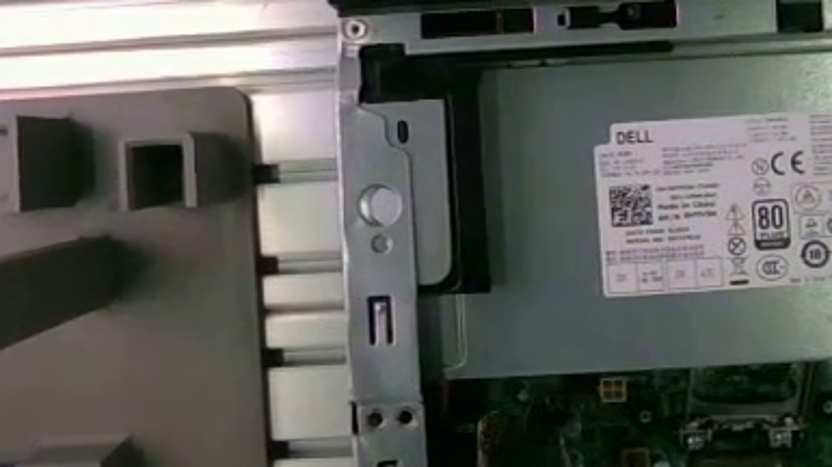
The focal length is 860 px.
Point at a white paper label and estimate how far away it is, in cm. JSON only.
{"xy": [746, 199], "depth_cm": 21.0}
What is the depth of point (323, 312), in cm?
37.2
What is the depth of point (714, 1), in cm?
20.2
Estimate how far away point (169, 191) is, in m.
0.36
